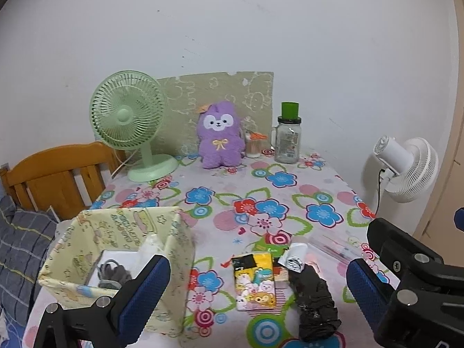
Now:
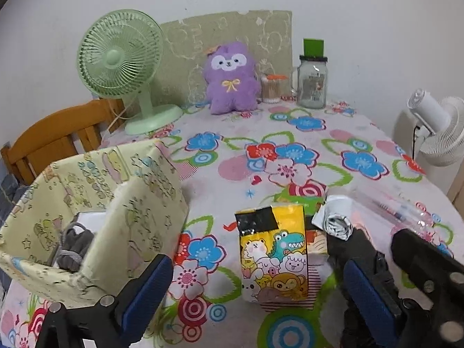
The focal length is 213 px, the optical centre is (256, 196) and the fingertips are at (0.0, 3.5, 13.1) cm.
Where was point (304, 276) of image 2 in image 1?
[273, 294]
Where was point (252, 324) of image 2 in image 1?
[243, 324]
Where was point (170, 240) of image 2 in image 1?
[187, 273]
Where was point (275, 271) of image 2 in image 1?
[255, 291]
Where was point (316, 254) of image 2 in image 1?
[281, 281]
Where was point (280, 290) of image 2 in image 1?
[259, 302]
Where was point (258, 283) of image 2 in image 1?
[246, 298]
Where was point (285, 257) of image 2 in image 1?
[261, 282]
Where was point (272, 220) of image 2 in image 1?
[253, 262]
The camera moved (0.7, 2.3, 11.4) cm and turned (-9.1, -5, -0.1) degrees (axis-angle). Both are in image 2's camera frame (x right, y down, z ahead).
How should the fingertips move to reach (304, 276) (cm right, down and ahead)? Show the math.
Same point in image 1: (273, 294)
Lens distortion: too large to triangulate
Depth ≈ 14.7 cm
Right of the camera ≈ 3.5 cm
Down from the camera ≈ 5.9 cm
From the fingertips = (right, down, depth) − fingertips = (3.5, 5.9, 14.7) − (0.0, 3.5, 13.1) = (3.5, 2.4, 1.6) cm
Would the fingertips close on that exact spot? no
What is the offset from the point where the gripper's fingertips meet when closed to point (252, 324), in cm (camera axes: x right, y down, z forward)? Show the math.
Same point in image 1: (243, 324)
Lens distortion: too large to triangulate
Depth ≈ 14.7 cm
Right of the camera ≈ -0.3 cm
Down from the camera ≈ 10.2 cm
From the fingertips = (right, down, depth) − fingertips = (-0.3, 10.2, 14.7) − (0.0, 3.5, 13.1) = (-0.3, 6.7, 1.6) cm
Would the fingertips close on that exact spot? no
